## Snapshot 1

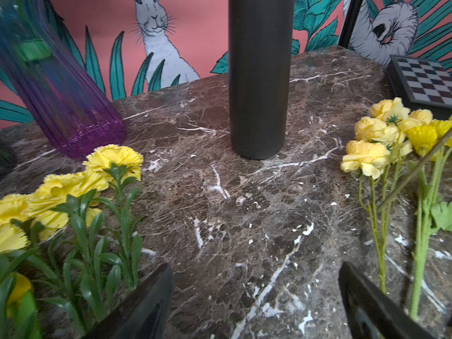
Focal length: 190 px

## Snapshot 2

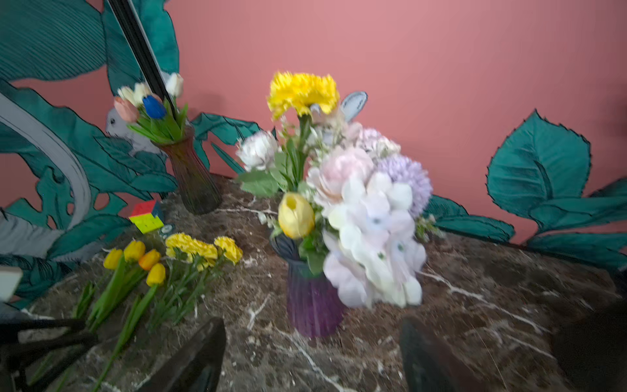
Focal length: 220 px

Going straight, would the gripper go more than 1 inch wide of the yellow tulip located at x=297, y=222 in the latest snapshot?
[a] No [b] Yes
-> [a] No
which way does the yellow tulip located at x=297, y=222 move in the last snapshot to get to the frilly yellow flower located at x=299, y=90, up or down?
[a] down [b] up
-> [b] up
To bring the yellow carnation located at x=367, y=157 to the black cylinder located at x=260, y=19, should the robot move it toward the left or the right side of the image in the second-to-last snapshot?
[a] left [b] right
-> [a] left
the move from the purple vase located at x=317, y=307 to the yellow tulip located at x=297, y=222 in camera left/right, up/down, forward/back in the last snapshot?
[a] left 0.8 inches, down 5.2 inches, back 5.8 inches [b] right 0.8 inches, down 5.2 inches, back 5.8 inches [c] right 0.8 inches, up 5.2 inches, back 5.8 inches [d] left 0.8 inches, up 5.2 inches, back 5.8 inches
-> [d] left 0.8 inches, up 5.2 inches, back 5.8 inches
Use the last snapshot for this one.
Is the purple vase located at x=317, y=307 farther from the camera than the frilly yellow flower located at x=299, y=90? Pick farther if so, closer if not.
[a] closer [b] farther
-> [b] farther
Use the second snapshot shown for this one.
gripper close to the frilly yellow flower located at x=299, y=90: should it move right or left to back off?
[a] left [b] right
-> [b] right
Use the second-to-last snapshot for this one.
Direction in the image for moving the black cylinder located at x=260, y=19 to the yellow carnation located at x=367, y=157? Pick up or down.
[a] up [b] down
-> [b] down
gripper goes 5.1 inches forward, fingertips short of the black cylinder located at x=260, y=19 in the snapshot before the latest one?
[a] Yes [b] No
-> [a] Yes
